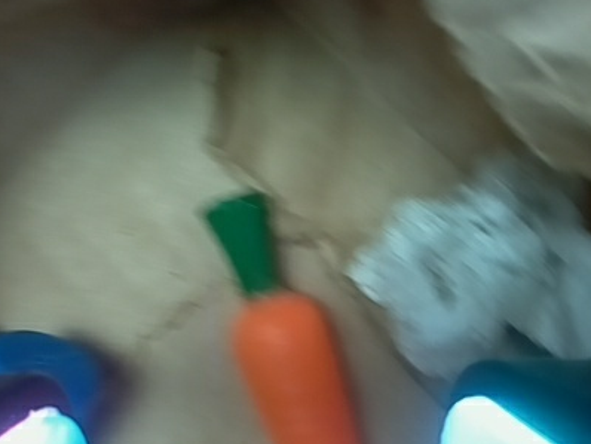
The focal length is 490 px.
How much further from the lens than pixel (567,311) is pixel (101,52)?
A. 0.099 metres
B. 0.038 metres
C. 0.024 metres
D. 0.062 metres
B.
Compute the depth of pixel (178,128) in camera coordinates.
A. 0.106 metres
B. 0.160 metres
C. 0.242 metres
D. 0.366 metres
B.
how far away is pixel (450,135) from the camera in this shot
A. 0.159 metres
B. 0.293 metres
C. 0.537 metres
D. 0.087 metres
A.
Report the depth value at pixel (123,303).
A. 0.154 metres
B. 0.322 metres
A.
